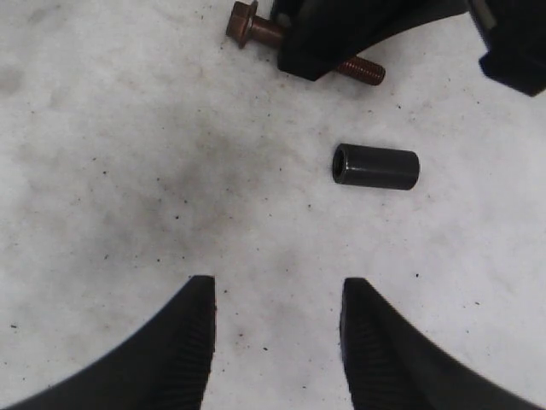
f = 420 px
More than 0.3 m between the camera and the spot at (263, 118)? Write 1 for yes and 0 for no.
0
More than 0.1 m between the camera and the spot at (22, 25)? Write 1 for yes and 0 for no.
1
More than 0.3 m between the camera and the black sleeve at (376, 167)? Write 1 for yes and 0 for no.
0
More than 0.1 m between the camera and the spot at (232, 158)? Write 1 for yes and 0 for no.
1
More than 0.11 m between the camera and the spot at (264, 112)? Write 1 for yes and 0 for no.
1
More than 0.3 m between the camera and the spot at (338, 33)? Write 1 for yes and 0 for no.
0
Going by depth from the camera, is the spot at (485, 19) the nearer one relative to the spot at (345, 149)? Write 1 for yes and 0 for no.
1
Find the distance between the spot at (232, 158) and the black sleeve at (376, 167). Roughly is fine.
About 0.06 m
